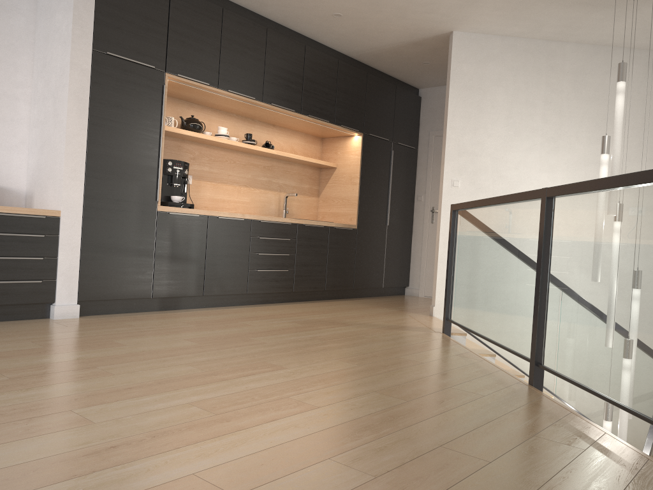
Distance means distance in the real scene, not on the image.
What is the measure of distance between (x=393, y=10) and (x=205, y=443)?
13.9 ft

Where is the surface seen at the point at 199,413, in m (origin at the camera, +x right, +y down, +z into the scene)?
(-0.47, 0.62, 2.10)

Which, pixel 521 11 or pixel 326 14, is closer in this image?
pixel 521 11

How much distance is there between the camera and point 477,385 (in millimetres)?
2787

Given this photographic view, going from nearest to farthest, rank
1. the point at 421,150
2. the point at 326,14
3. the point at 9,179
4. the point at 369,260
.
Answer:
1. the point at 9,179
2. the point at 326,14
3. the point at 369,260
4. the point at 421,150

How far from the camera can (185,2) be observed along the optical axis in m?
4.55

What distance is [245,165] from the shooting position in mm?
5909

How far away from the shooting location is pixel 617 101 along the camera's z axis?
411 cm

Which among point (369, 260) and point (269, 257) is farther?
point (369, 260)

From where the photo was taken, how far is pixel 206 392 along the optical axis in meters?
2.37

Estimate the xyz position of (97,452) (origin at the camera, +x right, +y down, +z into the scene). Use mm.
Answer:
(-679, 615, 1676)

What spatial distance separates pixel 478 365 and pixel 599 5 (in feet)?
10.6

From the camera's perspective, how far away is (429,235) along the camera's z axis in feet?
23.7

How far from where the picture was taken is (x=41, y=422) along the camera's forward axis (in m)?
1.89

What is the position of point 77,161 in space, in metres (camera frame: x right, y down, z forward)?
(-1.74, -0.58, 3.95)

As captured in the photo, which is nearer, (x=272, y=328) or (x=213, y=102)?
(x=272, y=328)

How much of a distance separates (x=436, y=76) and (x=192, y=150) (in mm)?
3148

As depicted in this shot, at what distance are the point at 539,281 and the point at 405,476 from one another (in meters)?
1.54

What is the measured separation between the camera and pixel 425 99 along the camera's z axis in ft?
24.1

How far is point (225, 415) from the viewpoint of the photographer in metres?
2.09

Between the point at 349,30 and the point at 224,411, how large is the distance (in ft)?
14.3

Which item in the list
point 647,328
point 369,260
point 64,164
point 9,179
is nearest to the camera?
point 647,328

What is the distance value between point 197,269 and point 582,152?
12.4ft
